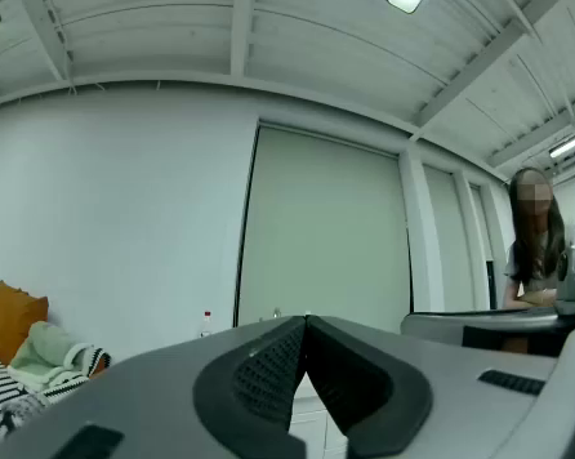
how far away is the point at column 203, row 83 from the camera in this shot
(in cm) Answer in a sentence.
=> It's about 154 cm away.
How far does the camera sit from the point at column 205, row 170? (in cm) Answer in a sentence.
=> The depth is 134 cm.
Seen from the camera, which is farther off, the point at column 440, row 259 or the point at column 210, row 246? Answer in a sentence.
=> The point at column 440, row 259 is farther.
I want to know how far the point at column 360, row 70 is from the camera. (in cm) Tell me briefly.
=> About 141 cm from the camera.
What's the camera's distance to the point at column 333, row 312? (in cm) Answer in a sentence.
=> It's 145 cm away.
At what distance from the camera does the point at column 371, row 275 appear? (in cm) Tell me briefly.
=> Close to 161 cm.
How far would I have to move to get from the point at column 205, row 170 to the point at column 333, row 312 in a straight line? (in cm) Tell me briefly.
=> roughly 145 cm
